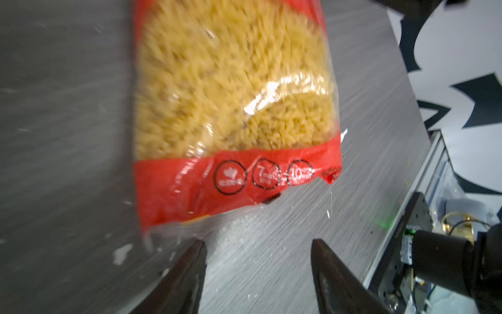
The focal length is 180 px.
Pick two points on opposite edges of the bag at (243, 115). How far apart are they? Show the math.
True size ≈ 15.3 cm
Opposite edges: (135, 115), (338, 115)
Size in pixels = 338 − 135 = 203 px
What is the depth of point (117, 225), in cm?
10.4
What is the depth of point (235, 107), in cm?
11.4
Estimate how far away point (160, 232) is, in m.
0.114
